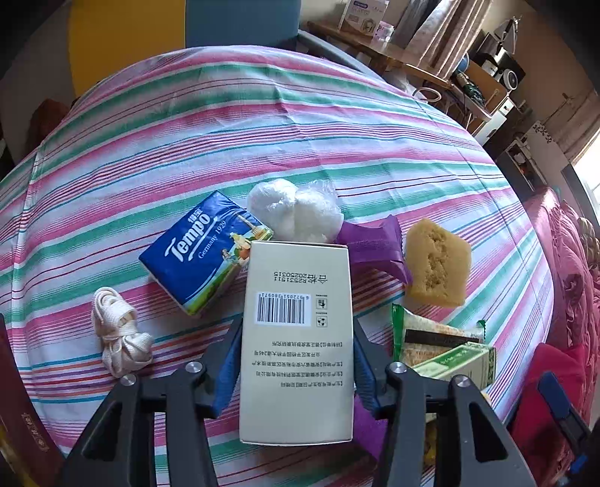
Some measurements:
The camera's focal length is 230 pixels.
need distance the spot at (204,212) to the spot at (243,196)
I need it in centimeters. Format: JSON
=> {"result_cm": 5.0}
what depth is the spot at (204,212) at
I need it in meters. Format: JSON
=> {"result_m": 0.140}
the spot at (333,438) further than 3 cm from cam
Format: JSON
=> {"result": true}
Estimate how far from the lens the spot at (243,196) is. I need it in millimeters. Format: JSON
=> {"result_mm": 182}
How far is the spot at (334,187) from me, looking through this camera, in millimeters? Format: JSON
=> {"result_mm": 205}
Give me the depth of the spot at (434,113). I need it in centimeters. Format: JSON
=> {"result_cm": 37.0}
